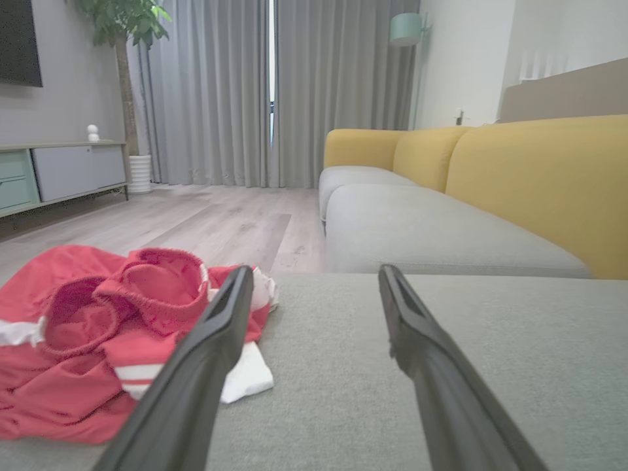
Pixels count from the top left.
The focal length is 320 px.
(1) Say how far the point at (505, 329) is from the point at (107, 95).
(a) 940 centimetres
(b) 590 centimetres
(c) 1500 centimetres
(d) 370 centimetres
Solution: d
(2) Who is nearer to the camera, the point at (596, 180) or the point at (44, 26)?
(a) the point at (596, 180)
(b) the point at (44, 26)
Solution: a
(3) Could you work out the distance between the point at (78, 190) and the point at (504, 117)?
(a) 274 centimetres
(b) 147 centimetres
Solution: a
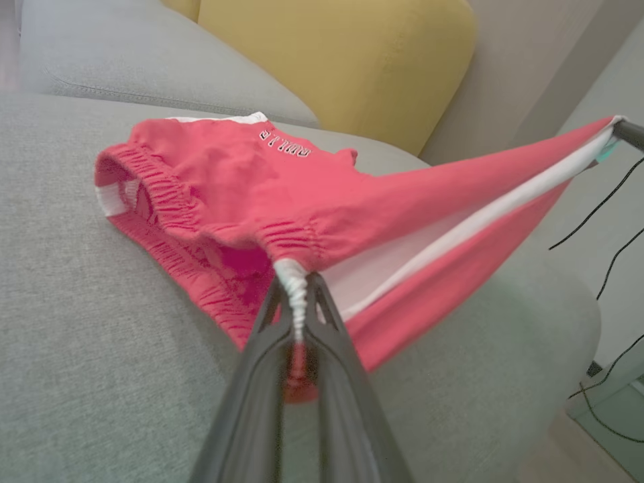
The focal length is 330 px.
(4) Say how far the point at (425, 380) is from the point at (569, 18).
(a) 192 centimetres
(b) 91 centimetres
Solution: b
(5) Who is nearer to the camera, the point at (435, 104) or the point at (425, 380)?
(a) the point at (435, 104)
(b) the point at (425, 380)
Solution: b
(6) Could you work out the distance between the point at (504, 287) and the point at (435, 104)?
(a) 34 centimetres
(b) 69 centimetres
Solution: b
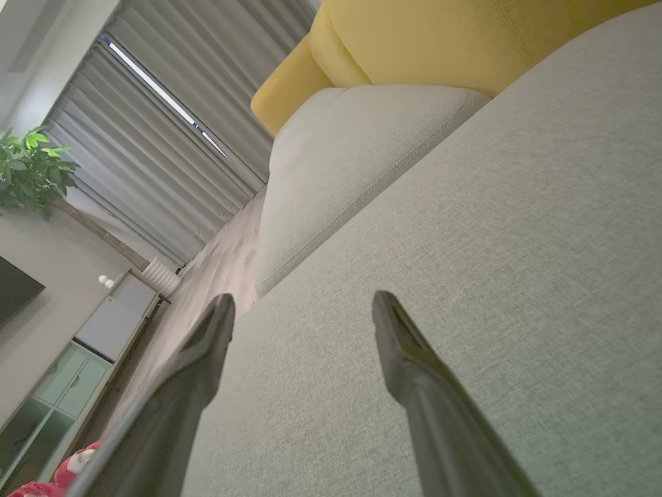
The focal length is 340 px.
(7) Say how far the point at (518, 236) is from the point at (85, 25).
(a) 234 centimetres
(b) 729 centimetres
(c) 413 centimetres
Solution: c
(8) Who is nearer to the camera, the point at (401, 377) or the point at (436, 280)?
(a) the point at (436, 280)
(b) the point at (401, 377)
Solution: b
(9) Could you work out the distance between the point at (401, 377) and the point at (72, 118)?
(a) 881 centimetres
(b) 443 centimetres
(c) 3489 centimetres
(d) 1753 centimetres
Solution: b
